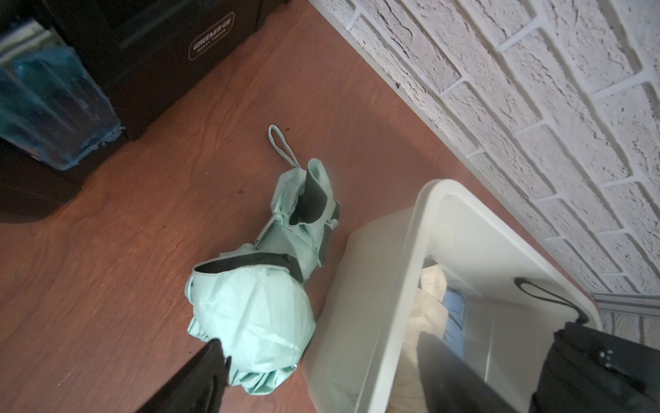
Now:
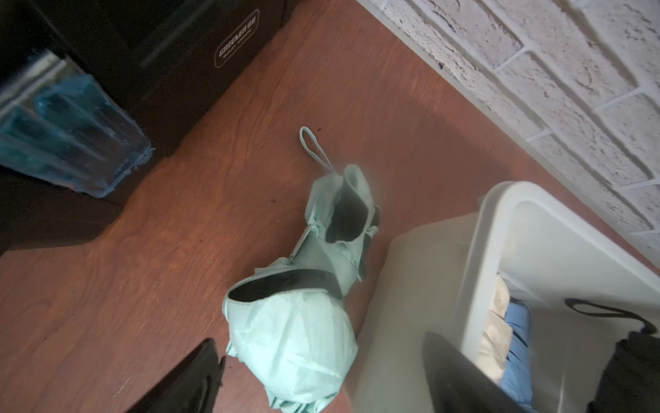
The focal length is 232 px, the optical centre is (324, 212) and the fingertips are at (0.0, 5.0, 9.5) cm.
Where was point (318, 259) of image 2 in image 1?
[281, 245]
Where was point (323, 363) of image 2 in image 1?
[283, 335]
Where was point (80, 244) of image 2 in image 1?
[28, 223]
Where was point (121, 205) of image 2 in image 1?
[79, 185]
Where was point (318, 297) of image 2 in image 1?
[280, 274]
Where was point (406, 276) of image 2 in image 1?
[360, 262]
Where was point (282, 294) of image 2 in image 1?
[247, 268]
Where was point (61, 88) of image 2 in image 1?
[42, 55]
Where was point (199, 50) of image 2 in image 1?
[176, 41]
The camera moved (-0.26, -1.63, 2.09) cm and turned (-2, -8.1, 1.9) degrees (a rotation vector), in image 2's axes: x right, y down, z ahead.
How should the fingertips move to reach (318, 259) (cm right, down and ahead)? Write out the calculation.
In image 1: (281, 245)
Lens distortion: small
Corrected for the turn = (281, 245) rotated by (2, 8.1, -1.9) degrees = (315, 237)
Disparity in y = 237 − 259 = -22 px
Pixels from centre = 237 − 212 = 25 px
Depth = (focal length × move down − pixels from centre × move ahead) / disparity = (232 × (-1.63) − 25 × 2.09) / (-22) = (-378.16 − 52.25) / (-22) = -430.41 / (-22) = 19.6 cm
Right of the camera ≈ -0.6 cm
Down from the camera ≈ 3.7 cm
Offset = (right, down, depth) − fingertips = (-0.6, 3.7, 19.6) − (0.0, 5.0, 9.5) = (-0.6, -1.3, 10.1) cm
Between the fingers? no
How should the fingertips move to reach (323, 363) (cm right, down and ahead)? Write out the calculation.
In image 1: (283, 335)
Lens distortion: small
Corrected for the turn = (283, 335) rotated by (2, 8.1, -1.9) degrees = (320, 324)
Disparity in y = 324 − 363 = -39 px
Pixels from centre = 324 − 212 = 112 px
Depth = (focal length × move down − pixels from centre × move ahead) / disparity = (232 × (-1.63) − 112 × 2.09) / (-39) = (-378.16 − 234.08) / (-39) = -612.24 / (-39) = 15.7 cm
Right of the camera ≈ -0.1 cm
Down from the camera ≈ 9.5 cm
Offset = (right, down, depth) − fingertips = (-0.1, 9.5, 15.7) − (0.0, 5.0, 9.5) = (-0.1, 4.5, 6.2) cm
Between the fingers? no
